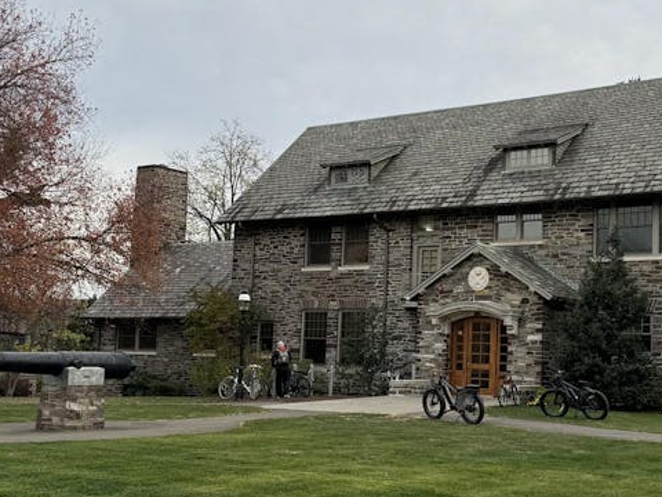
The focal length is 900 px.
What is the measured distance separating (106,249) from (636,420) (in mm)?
16784

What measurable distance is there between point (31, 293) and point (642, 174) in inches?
667

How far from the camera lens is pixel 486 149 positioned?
28767 mm

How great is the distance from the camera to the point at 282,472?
866 centimetres

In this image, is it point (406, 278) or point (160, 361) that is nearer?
point (406, 278)

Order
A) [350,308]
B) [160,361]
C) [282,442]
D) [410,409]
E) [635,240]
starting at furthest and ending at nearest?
[160,361] > [350,308] > [635,240] > [410,409] > [282,442]

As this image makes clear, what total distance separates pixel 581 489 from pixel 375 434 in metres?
5.86

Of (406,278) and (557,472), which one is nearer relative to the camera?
(557,472)

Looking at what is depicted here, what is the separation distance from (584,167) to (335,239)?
8595 mm

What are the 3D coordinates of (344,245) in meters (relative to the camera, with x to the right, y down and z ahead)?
(0.47, -0.10, 29.71)

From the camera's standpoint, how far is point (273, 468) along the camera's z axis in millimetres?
8984

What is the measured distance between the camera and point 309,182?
32.0 m

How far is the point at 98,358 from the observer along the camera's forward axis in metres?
13.6

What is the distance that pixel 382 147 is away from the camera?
1253 inches

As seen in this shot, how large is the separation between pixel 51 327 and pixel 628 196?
2168 cm

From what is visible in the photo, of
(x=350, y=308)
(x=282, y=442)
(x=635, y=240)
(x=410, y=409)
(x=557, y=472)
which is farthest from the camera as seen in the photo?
(x=350, y=308)

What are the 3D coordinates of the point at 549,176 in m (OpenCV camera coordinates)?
(6.47, -2.15, 26.13)

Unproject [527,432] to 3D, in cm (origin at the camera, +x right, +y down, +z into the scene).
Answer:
(328, 308, 1464)

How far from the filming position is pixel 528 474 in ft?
30.5

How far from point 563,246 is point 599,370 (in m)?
4.39

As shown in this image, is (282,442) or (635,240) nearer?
(282,442)

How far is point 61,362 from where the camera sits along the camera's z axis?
13.2 meters

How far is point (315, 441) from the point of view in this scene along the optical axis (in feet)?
40.4
